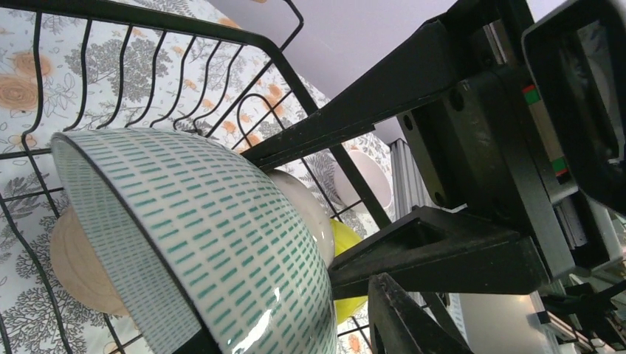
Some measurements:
Prompt: What's the camera-distance offset of the surface at x=106, y=332 beyond the surface at x=461, y=259?
Response: 14.2 centimetres

Prompt: How far off is the surface at x=406, y=74 from whoever took this picture?
Response: 9.8 centimetres

Prompt: Depth to the surface at x=18, y=229, please.
Response: 24.3 centimetres

Prompt: What's the 3D distance the surface at x=427, y=316 to the surface at x=133, y=207?
Response: 6.1 centimetres

Prompt: How far is the surface at x=18, y=229 located from the surface at x=106, y=332?
Response: 10.4 centimetres

Prompt: Find the depth of the surface at x=427, y=316.
Response: 6.5 centimetres

